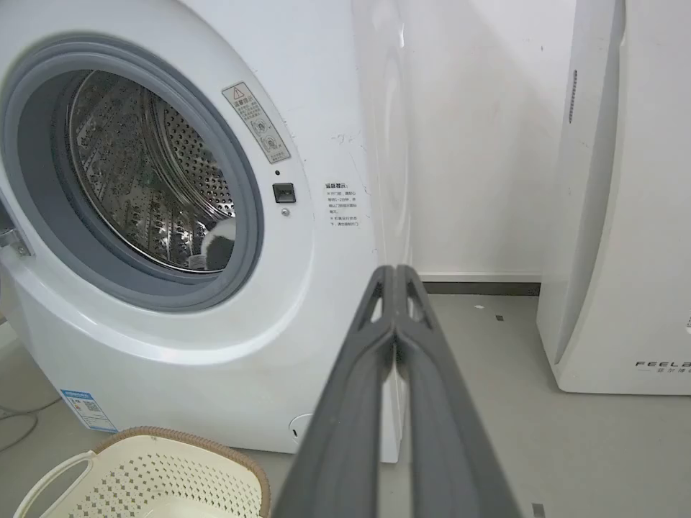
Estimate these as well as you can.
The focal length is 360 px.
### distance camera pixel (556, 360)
about 25.5 inches

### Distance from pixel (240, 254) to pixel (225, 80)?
about 7.5 inches

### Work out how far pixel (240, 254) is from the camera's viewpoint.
about 17.5 inches

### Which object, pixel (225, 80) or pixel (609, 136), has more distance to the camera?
pixel (609, 136)

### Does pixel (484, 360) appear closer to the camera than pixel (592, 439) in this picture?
no

